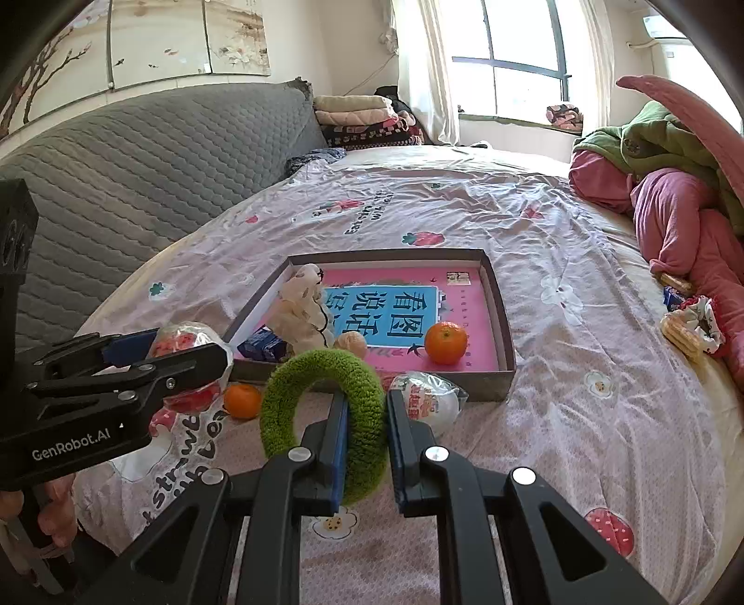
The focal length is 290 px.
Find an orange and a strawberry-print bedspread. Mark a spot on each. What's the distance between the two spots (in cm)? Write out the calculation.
Orange: pixel (445, 343), depth: about 24.5 cm
Strawberry-print bedspread: pixel (605, 410), depth: about 19.2 cm
Gap across the image: about 16.9 cm
Depth gap = 24.5 - 19.2 = 5.3 cm
Total distance = sqrt(gap across the image^2 + depth gap^2) = sqrt(16.9^2 + 5.3^2) = 17.7 cm
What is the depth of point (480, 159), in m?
1.08
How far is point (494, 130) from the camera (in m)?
2.06
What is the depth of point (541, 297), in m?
0.32
